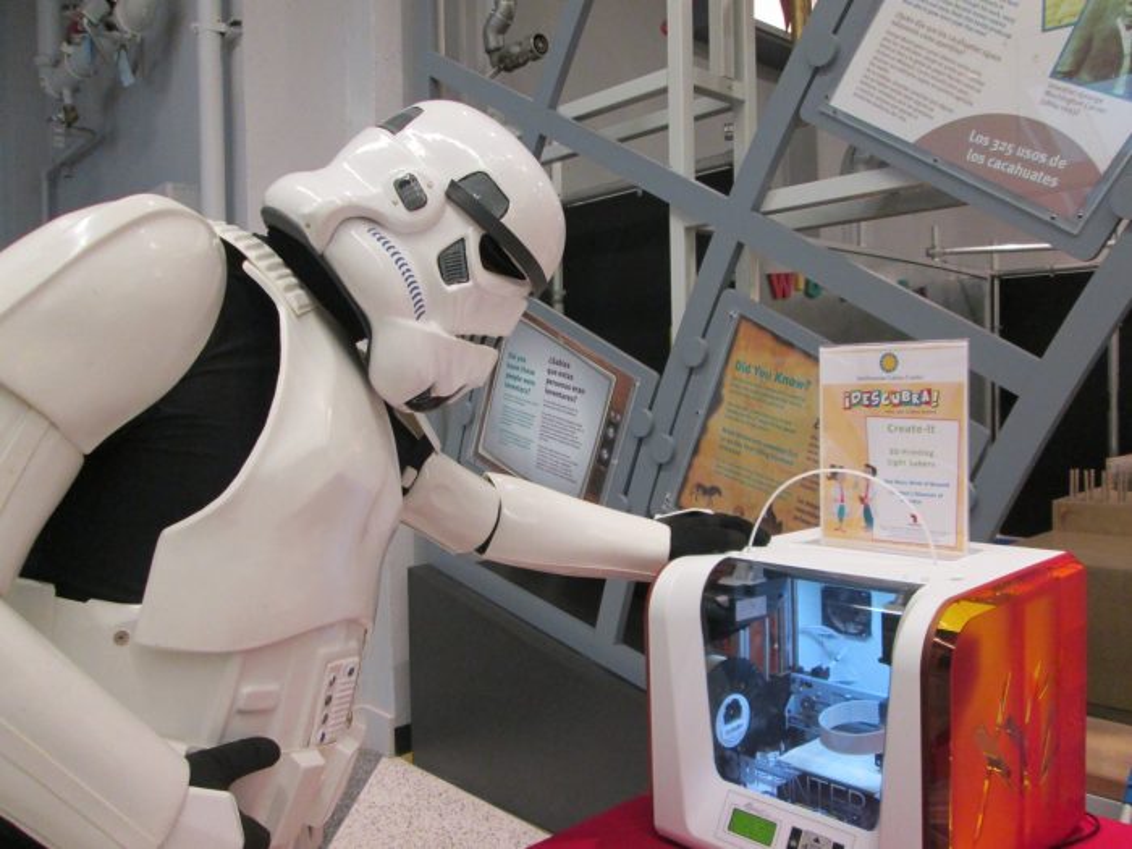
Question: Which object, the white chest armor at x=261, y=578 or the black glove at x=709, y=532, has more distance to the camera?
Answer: the black glove

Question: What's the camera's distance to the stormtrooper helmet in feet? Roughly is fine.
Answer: ~4 feet

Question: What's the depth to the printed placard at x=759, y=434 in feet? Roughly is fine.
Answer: ~6 feet

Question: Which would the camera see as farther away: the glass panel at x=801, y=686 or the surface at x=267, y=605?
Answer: the glass panel at x=801, y=686

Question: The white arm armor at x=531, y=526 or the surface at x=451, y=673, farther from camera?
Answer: the surface at x=451, y=673

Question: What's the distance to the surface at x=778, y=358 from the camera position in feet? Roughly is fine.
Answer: ~6 feet

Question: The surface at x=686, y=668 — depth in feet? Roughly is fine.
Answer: ~4 feet

